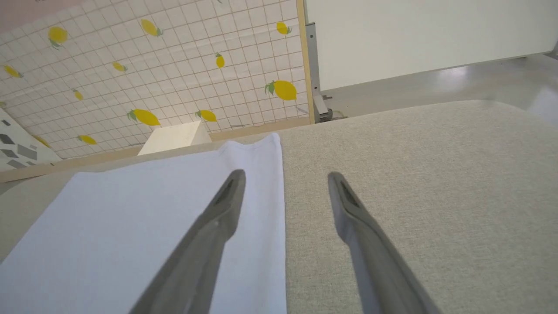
The surface at (x=163, y=244) and the lemon-patterned grid wall at (x=152, y=65) are 74.5 centimetres apart.
The depth of the lemon-patterned grid wall at (x=152, y=65) is 76.0 centimetres.
Relative to the camera, the surface at (x=163, y=244) sits at a depth of 24.3 centimetres.
From the lens, the surface at (x=192, y=93) is about 84.1 centimetres away.
The image puts the surface at (x=383, y=71) at a depth of 100.6 centimetres.
